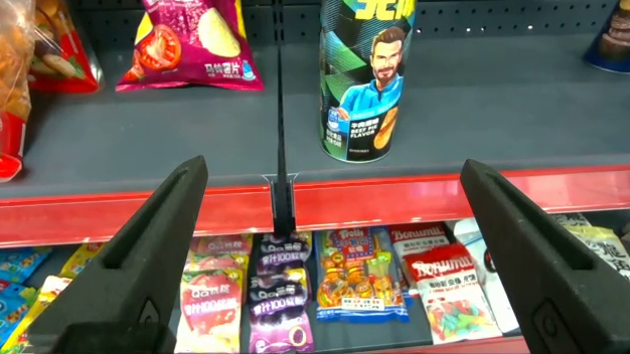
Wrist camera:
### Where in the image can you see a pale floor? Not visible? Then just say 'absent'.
absent

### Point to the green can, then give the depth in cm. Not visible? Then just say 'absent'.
x=367, y=87, 23.3 cm

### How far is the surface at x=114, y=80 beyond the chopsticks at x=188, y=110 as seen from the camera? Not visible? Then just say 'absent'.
absent

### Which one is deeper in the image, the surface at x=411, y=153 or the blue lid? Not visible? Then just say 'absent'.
absent

